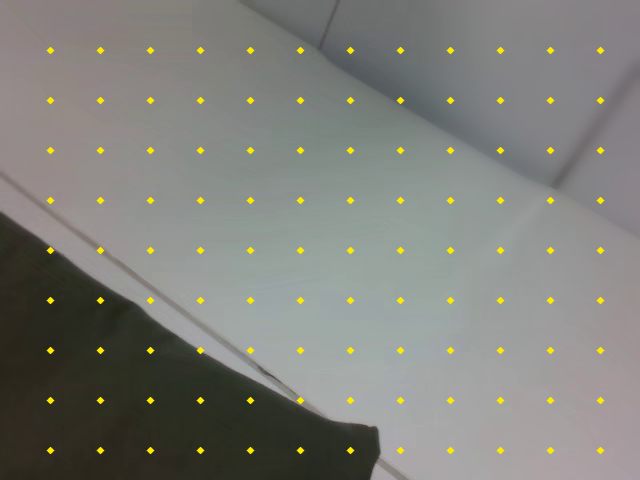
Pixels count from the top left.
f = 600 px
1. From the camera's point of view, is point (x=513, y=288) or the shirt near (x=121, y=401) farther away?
point (x=513, y=288)
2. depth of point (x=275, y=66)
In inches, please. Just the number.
30.3
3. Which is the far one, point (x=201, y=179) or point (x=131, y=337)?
point (x=201, y=179)
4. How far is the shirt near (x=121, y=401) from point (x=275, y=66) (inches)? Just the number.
22.3
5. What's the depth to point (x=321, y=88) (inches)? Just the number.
30.3
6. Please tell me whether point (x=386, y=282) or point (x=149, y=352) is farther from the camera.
point (x=386, y=282)
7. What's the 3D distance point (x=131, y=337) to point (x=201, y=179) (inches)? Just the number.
7.4
